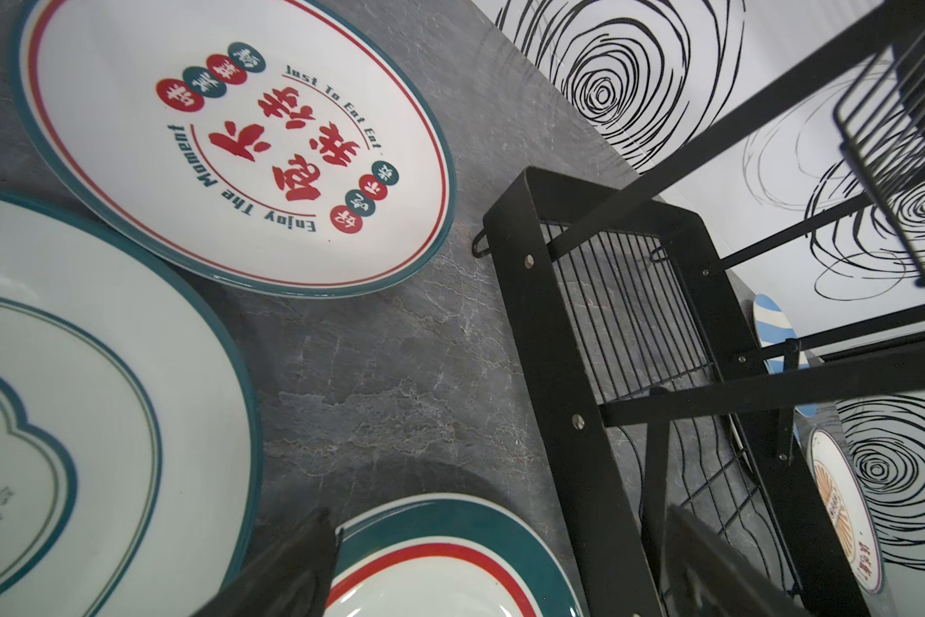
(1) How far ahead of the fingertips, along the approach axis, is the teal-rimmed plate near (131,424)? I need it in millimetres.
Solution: The teal-rimmed plate near (131,424): 44 millimetres.
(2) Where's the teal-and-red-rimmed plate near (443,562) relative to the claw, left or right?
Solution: Left, that's it.
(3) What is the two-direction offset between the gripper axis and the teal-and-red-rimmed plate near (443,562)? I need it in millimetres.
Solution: Go 30 millimetres to the left and 100 millimetres down.
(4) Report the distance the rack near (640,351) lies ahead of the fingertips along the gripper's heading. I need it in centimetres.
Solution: 24.6 centimetres from the fingertips.
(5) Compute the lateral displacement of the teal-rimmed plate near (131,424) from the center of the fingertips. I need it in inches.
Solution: Best guess: 5.7 inches to the left.
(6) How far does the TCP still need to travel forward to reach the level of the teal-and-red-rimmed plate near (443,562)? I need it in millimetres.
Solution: Around 47 millimetres forward.
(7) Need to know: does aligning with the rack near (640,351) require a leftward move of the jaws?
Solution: No
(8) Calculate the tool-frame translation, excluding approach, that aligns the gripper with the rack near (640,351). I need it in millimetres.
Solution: Aligning the claw with the rack near (640,351) in the end effector's frame takes 141 millimetres to the right and 105 millimetres down.
